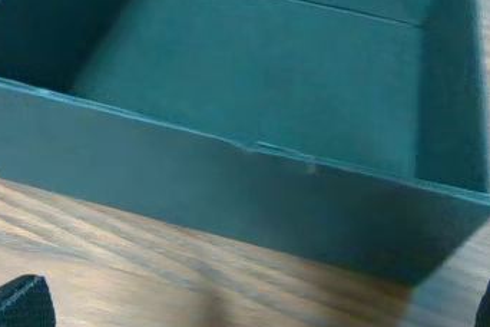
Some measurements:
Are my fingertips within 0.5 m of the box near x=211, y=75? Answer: yes
